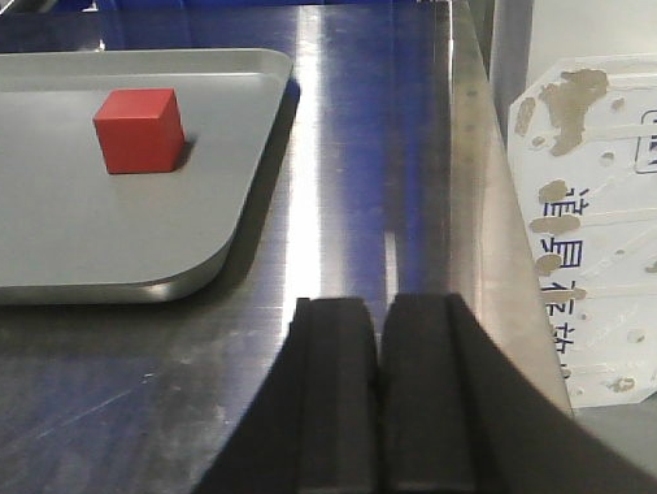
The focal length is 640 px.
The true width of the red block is 4.7 centimeters.
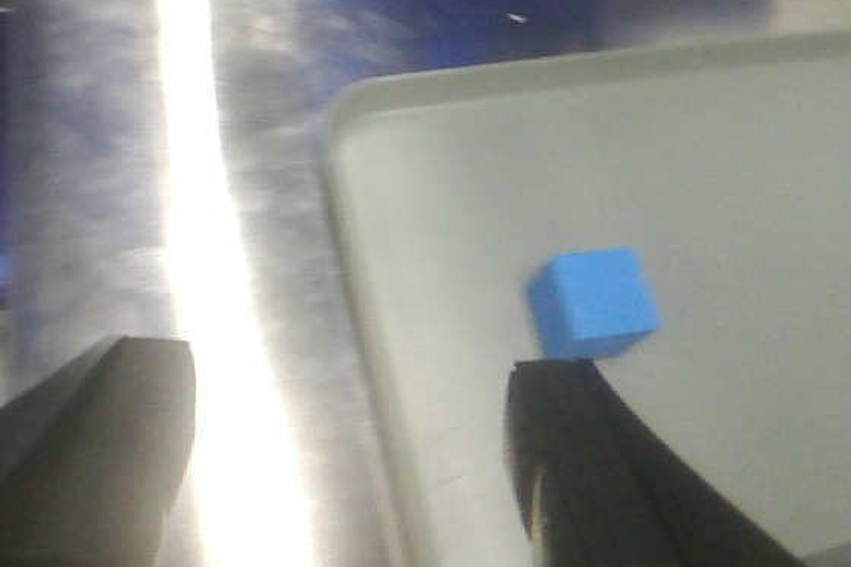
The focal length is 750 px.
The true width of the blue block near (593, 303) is 4.6 centimeters.
